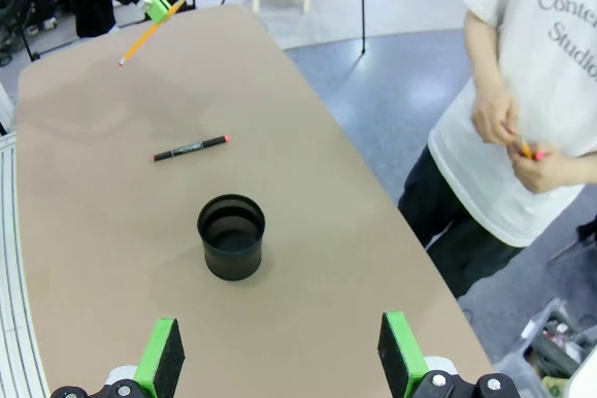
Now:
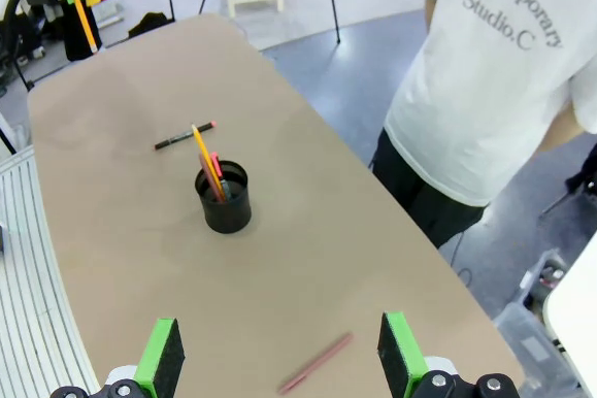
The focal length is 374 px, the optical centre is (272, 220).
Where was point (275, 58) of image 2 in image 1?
[296, 60]
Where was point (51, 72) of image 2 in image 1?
[58, 46]
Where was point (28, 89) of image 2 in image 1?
[32, 61]
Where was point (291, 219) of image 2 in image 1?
[309, 271]
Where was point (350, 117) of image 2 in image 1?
[367, 133]
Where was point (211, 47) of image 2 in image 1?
[235, 44]
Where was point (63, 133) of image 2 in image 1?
[51, 124]
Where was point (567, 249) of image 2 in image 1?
[572, 300]
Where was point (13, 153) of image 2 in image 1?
[2, 135]
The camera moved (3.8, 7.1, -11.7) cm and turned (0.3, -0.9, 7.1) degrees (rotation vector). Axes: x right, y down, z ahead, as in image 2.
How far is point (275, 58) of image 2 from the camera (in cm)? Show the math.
In image 1: (296, 60)
Lens distortion: too large to triangulate
Depth ≈ 236.0 cm
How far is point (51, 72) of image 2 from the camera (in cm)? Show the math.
In image 1: (58, 46)
Lens distortion: too large to triangulate
Depth ≈ 230.3 cm
